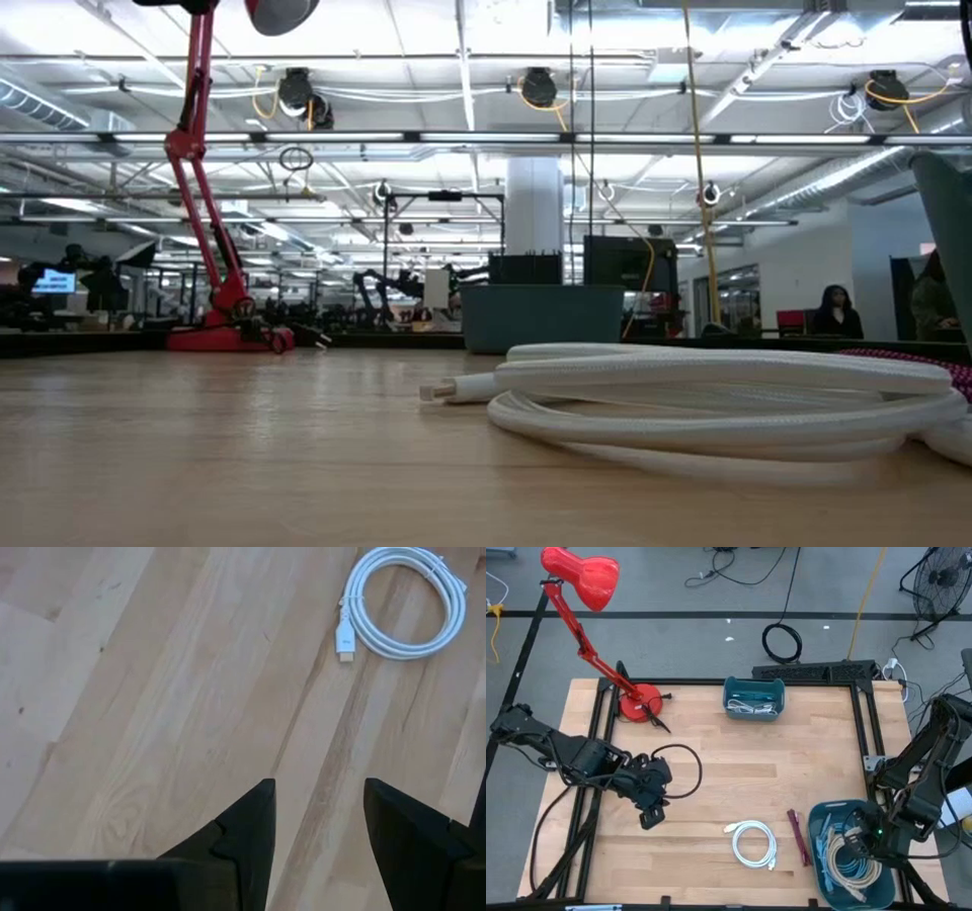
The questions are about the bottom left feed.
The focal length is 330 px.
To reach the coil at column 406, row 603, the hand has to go right.
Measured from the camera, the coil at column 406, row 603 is 36.9 cm away.
